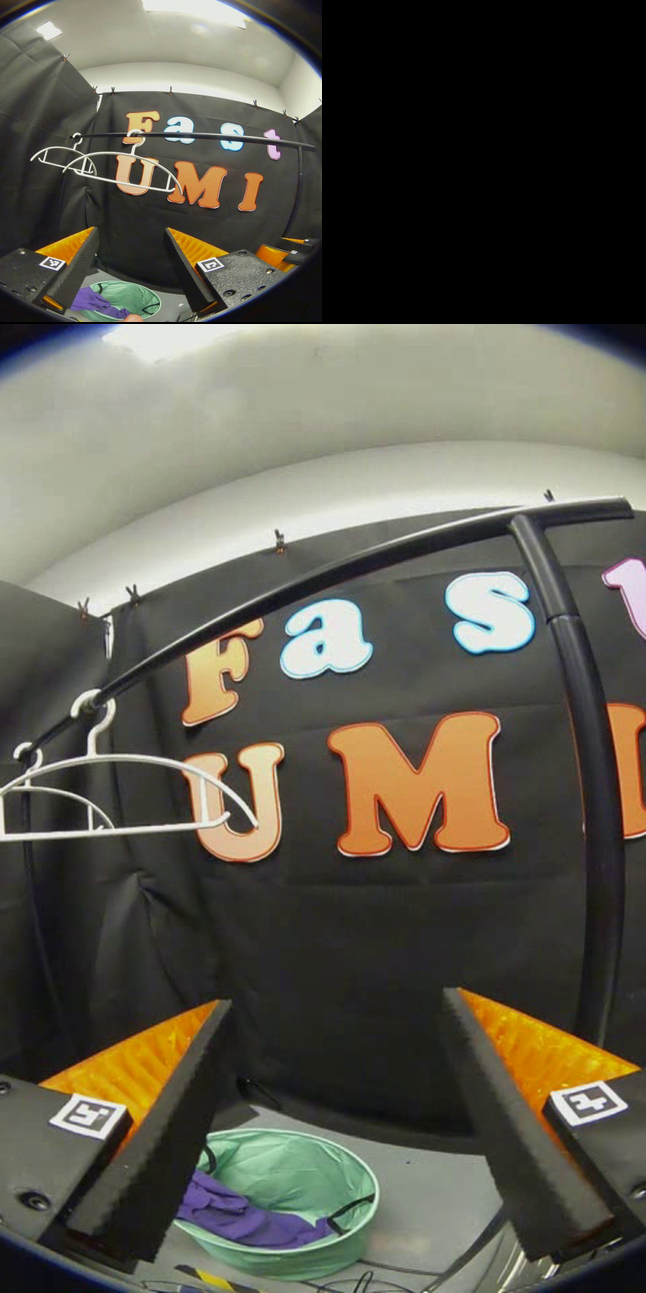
**Question:** What distance is the surface at column 145, row 68 from the camera at (cm)? Return JSON.
**Answer:** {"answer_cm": 198}

**Question:** camera to the surface at column 186, row 109 distance pls
(in cm) Return JSON.
**Answer:** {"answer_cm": 108}

**Question:** Depth of the surface at column 84, row 112 from the viewer (cm)? Return JSON.
**Answer:** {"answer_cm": 105}

